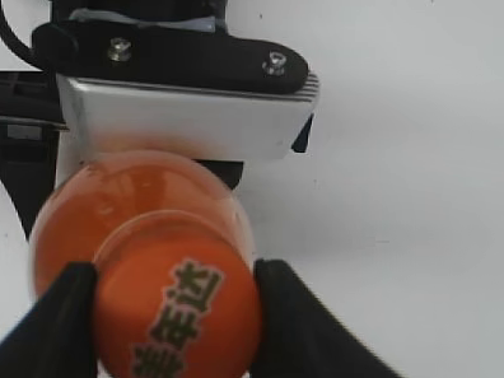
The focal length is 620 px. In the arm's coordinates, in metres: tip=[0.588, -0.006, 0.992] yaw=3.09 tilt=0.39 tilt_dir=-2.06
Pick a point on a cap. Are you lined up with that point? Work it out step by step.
Cap: pixel (177, 329)
Where the gripper would land: (177, 308)
Gap right in the image ≈ -0.004 m
Gap up in the image ≈ 0.002 m
Image right, in the arm's axes = (cos(yaw), sin(yaw)) = (cos(3.09), sin(3.09)) = (-0.999, 0.052)
Image up, in the arm's axes = (-sin(yaw), cos(yaw)) = (-0.052, -0.999)
Move = gap right * image right + gap up * image up = -0.004 * (-0.999, 0.052) + 0.002 * (-0.052, -0.999) = (0.004, -0.002) m
Goal = tip + move = (0.588, -0.006) + (0.004, -0.002) = (0.592, -0.008) m
Distance to move = sqrt(0.004^2 + (-0.002)^2) = 0.004 m
Lined up (within 0.02 m)? 0.004 < 0.02, so yes
